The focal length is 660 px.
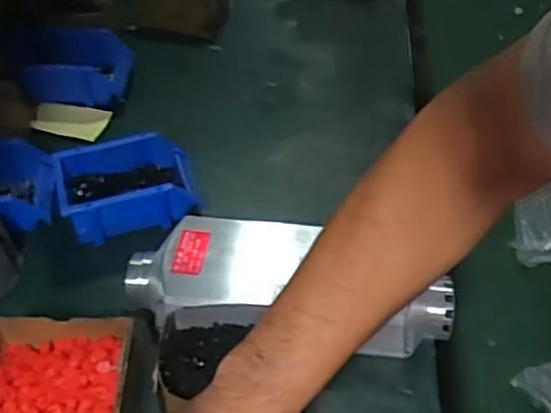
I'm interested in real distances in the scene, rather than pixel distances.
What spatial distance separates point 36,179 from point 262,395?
2.160 feet

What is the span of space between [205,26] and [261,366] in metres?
0.947

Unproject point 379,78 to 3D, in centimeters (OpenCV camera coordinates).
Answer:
(18.7, -23.0, 118.9)

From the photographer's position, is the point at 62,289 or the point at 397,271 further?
the point at 62,289

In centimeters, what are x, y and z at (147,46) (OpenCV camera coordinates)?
(-23.5, -29.6, 122.1)

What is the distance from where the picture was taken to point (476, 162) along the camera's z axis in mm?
374

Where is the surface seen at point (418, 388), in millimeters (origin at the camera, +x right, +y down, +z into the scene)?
(159, 202, 734)

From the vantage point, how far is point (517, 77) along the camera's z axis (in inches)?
13.92

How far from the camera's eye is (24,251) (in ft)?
2.873

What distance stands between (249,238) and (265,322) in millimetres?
380

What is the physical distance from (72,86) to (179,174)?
0.265 meters

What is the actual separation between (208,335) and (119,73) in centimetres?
59.2

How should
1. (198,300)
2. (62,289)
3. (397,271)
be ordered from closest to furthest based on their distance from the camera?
(397,271)
(198,300)
(62,289)

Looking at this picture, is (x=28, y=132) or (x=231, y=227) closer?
(x=231, y=227)

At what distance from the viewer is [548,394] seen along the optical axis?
4.881 feet

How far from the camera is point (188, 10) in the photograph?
48.51 inches

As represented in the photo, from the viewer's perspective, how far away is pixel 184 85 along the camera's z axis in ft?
3.765

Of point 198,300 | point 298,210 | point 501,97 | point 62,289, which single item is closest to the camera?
point 501,97

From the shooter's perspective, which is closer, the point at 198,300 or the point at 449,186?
the point at 449,186

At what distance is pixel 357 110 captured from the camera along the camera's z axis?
3.514ft

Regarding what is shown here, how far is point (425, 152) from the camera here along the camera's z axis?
375 mm

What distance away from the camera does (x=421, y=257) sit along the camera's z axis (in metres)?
0.397

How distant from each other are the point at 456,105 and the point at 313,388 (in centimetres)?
19.3
